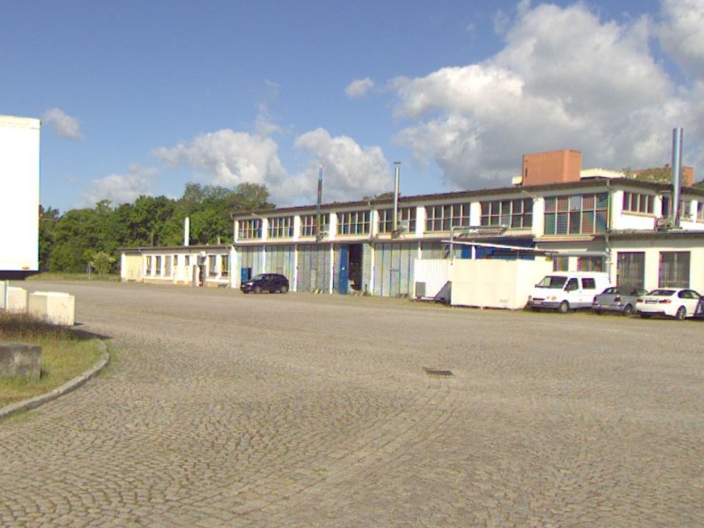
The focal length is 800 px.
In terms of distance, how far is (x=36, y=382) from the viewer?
9332 millimetres

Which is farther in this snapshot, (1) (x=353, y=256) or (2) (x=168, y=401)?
(1) (x=353, y=256)

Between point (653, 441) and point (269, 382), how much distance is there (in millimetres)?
4980

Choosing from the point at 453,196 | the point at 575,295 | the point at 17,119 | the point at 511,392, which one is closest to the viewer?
the point at 511,392

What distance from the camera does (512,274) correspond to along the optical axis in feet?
149

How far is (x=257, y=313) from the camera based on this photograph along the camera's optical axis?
28.9 metres

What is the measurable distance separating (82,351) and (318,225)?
2231 inches

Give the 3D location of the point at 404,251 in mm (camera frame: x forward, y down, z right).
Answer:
(61932, -842, 3715)

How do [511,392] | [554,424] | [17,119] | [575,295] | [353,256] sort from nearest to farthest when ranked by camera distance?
[554,424] < [511,392] < [17,119] < [575,295] < [353,256]

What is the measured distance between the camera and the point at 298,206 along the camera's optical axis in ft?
235

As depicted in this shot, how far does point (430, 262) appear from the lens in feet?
176

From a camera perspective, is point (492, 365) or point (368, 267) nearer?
point (492, 365)

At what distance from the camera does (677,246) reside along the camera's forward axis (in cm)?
4675

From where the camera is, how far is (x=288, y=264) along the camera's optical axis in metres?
72.9

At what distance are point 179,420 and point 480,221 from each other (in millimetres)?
49732

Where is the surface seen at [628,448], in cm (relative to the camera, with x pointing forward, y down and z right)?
(786, 163, 248)

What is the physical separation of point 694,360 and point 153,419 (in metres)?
11.8

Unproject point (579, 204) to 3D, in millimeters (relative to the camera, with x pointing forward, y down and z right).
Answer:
(51228, -3410, 13233)

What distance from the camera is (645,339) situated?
2150 cm

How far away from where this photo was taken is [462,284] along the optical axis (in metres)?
47.9

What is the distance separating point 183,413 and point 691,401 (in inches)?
259

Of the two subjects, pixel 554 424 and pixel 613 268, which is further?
pixel 613 268

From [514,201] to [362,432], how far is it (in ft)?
157
